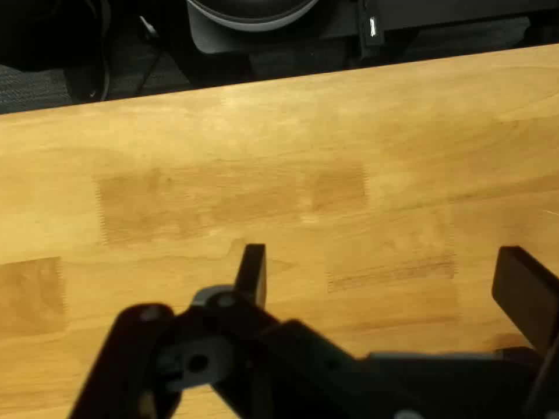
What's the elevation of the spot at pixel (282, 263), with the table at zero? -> 0 cm
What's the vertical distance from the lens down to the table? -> 44 cm
